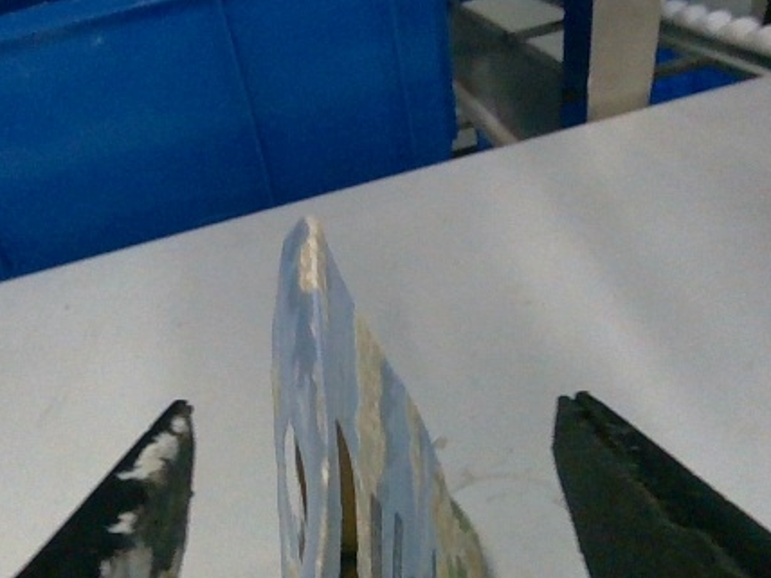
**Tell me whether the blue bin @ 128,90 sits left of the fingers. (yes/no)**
yes

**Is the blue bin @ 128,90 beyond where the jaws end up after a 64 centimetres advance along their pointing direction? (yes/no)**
no

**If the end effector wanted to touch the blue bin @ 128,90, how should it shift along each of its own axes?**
left: 12.6 centimetres, down: 6.6 centimetres, forward: 36.3 centimetres

